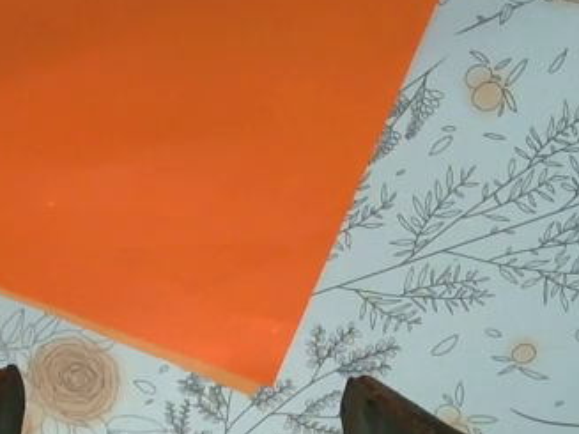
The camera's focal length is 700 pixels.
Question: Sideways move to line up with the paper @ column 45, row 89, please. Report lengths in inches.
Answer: 2.1 inches left

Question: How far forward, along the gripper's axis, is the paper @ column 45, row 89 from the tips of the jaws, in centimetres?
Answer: around 14.6 centimetres

